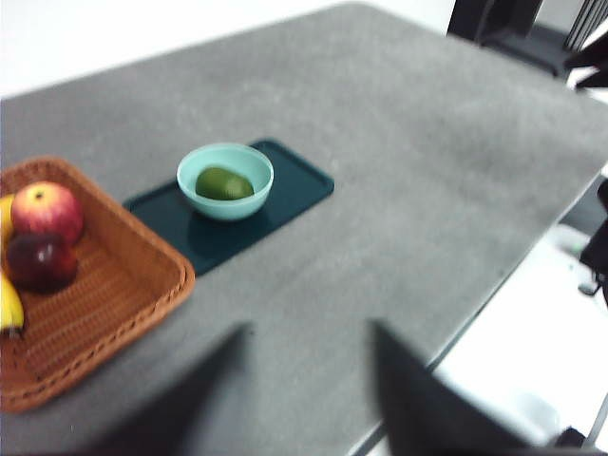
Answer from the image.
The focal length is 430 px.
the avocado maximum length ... 0.071 m
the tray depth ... 0.639 m
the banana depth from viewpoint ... 0.413 m
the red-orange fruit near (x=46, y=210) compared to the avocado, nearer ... the red-orange fruit
